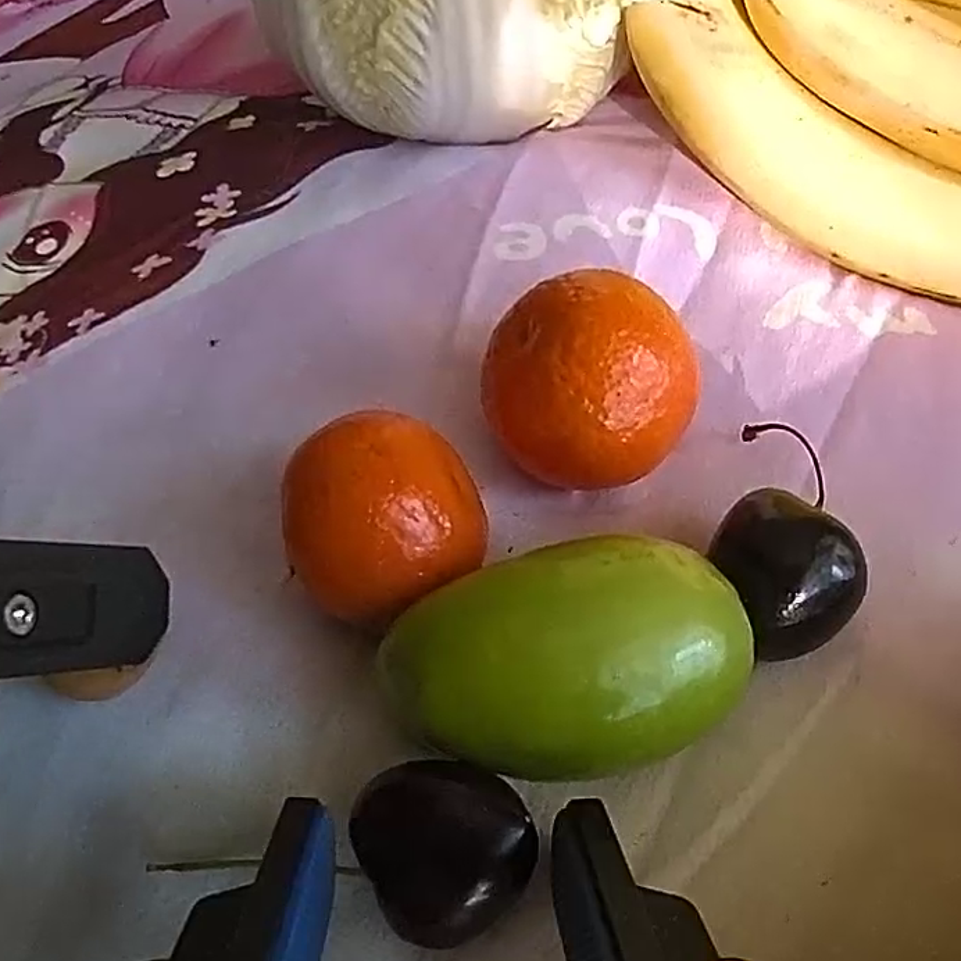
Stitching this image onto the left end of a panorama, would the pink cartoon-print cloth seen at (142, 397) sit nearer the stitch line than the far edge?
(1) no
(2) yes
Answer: 1
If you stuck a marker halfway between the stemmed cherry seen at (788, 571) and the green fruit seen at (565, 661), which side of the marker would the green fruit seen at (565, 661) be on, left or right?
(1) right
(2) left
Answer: 2
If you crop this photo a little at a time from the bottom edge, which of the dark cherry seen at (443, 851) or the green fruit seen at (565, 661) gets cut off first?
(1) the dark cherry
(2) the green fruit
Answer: 1
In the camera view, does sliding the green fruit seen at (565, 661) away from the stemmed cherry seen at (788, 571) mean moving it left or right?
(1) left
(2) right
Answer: 1
